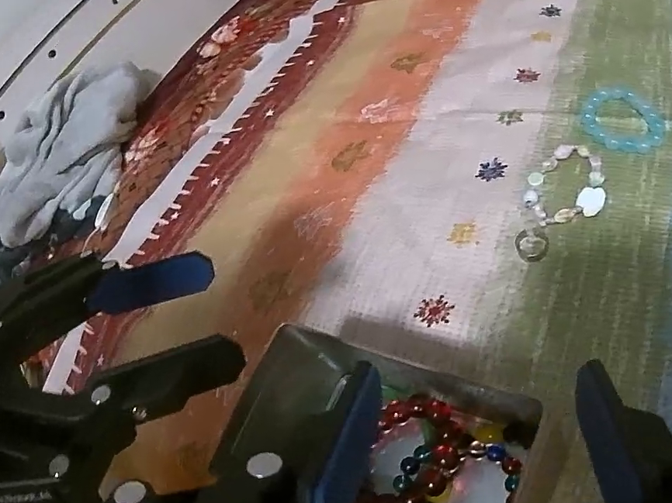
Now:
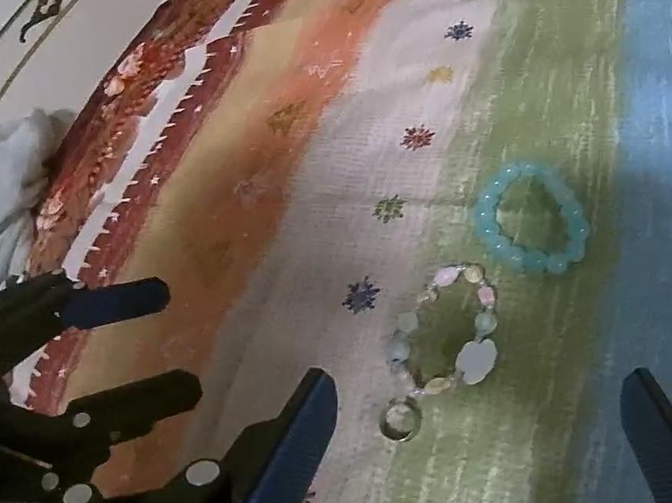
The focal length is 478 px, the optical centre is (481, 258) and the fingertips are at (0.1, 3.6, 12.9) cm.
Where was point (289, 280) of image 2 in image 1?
[426, 163]
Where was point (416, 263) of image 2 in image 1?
[536, 149]
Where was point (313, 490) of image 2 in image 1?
[452, 304]
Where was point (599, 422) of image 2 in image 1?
out of view
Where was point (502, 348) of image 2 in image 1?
[609, 195]
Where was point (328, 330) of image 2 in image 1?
[464, 192]
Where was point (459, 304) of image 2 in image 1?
[574, 169]
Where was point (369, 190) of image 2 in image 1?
[492, 106]
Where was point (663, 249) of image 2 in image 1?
out of view
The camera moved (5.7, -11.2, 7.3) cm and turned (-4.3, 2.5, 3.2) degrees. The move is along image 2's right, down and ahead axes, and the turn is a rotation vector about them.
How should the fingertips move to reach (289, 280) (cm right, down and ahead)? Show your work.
Same point in image 1: (426, 163)
Lens distortion: small
Corrected for the turn = (426, 163) rotated by (4.3, -2.5, -3.2) degrees = (397, 128)
Disparity in y = 128 - 280 = -152 px
Pixels from centre = 128 - 258 = -130 px
Depth = (focal length × move down - pixels from centre × move ahead) / disparity = (478 × (-11.2) - (-130) × 7.3) / (-152) = (-5353.6 - (-949)) / (-152) = -4404.6 / (-152) = 29.0 cm
Right of the camera ≈ -12.3 cm
Down from the camera ≈ 1.4 cm
Offset = (right, down, depth) - fingertips = (-12.3, 1.4, 29.0) - (0.1, 3.6, 12.9) = (-12.4, -2.2, 16.1) cm
Would the fingertips close on that exact spot? no
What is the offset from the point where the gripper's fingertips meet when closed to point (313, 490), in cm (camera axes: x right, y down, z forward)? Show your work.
Same point in image 1: (452, 304)
Lens distortion: too large to triangulate
Depth ≈ 21.4 cm
Right of the camera ≈ -8.7 cm
Down from the camera ≈ 11.9 cm
Offset = (right, down, depth) - fingertips = (-8.7, 11.9, 21.4) - (0.1, 3.6, 12.9) = (-8.8, 8.3, 8.5) cm
Would the fingertips close on that exact spot? no
